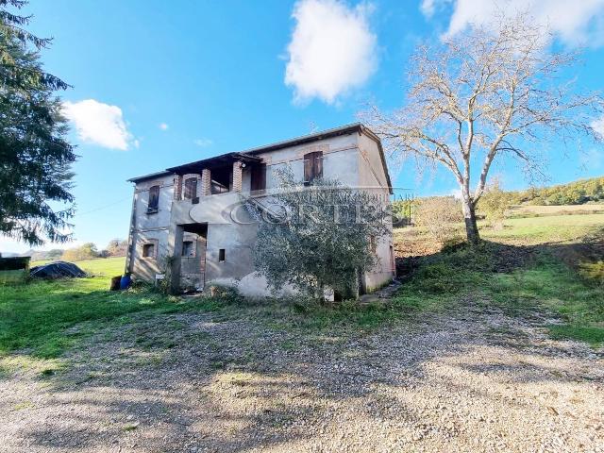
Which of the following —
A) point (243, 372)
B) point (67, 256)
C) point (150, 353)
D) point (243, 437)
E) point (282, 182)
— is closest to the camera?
point (243, 437)

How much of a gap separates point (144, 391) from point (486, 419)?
495 cm

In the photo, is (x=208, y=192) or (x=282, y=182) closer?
(x=282, y=182)

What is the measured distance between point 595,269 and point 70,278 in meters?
27.5

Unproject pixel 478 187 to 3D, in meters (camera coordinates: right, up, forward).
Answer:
(9.71, 2.15, 15.73)

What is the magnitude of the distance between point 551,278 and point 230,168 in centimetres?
1376

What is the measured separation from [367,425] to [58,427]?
4125 millimetres

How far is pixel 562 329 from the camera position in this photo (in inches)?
245

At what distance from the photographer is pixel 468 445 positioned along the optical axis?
10.2 feet

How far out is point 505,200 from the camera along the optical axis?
2155 cm

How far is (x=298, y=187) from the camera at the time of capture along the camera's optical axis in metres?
8.69

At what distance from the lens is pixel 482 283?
35.4 ft

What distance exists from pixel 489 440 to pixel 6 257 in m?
26.6

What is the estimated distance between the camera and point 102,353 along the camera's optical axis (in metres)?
6.35

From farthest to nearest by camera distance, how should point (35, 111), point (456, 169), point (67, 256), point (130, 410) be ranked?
point (67, 256) > point (456, 169) > point (35, 111) > point (130, 410)

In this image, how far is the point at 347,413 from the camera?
12.4ft

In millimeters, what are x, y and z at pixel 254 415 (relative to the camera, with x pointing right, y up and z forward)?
(-640, -2542, 3852)

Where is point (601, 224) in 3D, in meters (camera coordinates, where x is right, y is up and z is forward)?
(17.42, 0.14, 16.67)

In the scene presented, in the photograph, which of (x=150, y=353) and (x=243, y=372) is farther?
(x=150, y=353)

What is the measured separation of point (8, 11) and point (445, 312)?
17141 mm

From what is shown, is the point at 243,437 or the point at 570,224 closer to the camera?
the point at 243,437

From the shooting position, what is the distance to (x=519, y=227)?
67.7ft

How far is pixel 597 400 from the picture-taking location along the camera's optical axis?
3.78 meters
